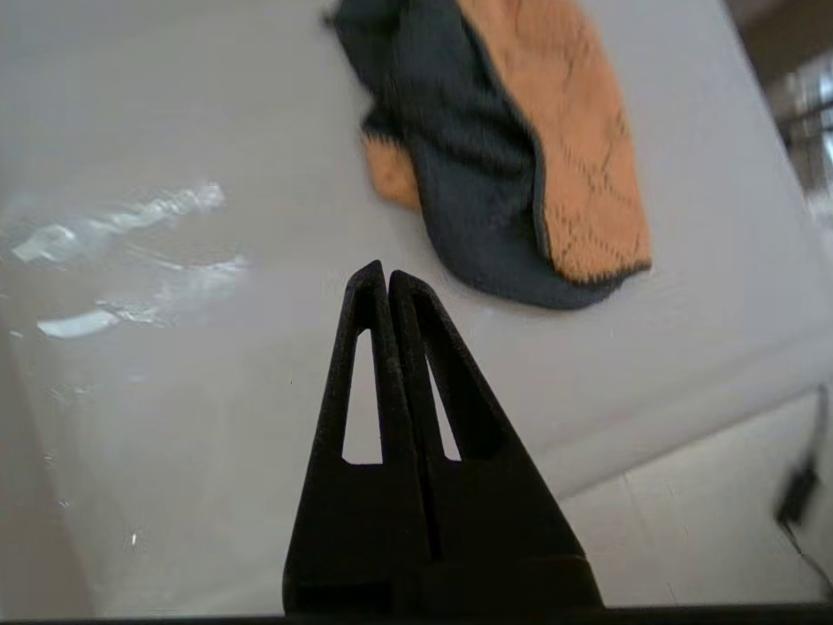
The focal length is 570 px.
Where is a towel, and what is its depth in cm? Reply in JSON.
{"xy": [499, 156], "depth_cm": 23.9}
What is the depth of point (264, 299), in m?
0.247
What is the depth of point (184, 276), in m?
0.243
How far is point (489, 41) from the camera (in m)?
0.244
